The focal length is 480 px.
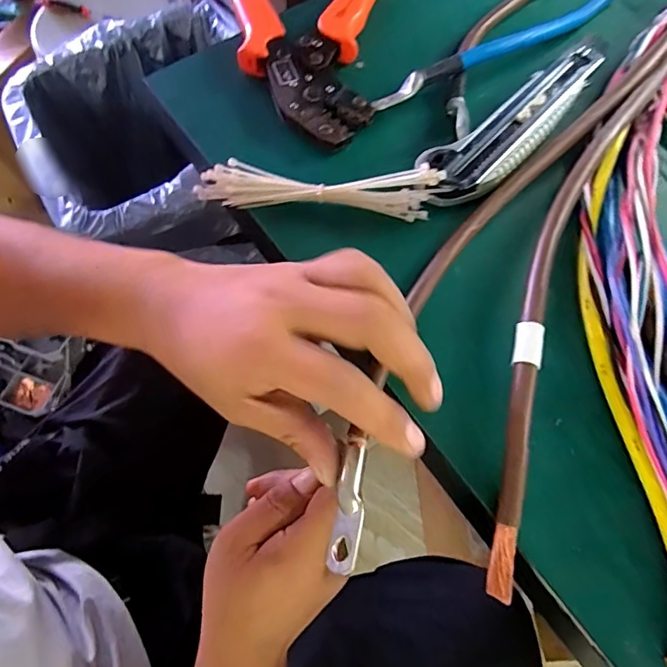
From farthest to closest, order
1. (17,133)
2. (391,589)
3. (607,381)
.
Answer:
(17,133)
(391,589)
(607,381)

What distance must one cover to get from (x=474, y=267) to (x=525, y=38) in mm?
166

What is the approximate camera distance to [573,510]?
0.222 meters

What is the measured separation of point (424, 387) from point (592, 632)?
0.380 ft

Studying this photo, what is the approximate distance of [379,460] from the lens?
3.294ft

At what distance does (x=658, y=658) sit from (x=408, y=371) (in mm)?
146

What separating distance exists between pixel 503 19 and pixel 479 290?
0.217 meters

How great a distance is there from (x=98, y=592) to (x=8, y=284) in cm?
24.2

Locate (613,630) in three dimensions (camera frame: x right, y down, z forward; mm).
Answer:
(109, 117, 204)

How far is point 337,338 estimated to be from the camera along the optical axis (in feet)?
0.635

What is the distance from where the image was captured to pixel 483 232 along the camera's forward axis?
0.271 metres

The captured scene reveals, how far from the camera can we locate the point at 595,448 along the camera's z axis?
23.1 cm

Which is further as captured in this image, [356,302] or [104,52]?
[104,52]

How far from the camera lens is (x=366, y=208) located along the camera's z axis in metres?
0.270

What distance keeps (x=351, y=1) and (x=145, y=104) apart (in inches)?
24.37

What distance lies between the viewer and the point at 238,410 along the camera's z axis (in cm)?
22.0

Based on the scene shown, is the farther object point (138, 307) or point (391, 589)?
point (391, 589)

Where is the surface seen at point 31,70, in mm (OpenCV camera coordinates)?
(-488, -425, 713)

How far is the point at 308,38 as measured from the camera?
307mm

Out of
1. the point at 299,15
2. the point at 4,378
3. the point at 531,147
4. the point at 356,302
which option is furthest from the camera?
the point at 4,378

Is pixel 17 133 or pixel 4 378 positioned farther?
pixel 4 378

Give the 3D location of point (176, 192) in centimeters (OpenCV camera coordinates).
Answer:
(-21.8, -19.7, 63.6)

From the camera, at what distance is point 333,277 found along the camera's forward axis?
19.8 cm
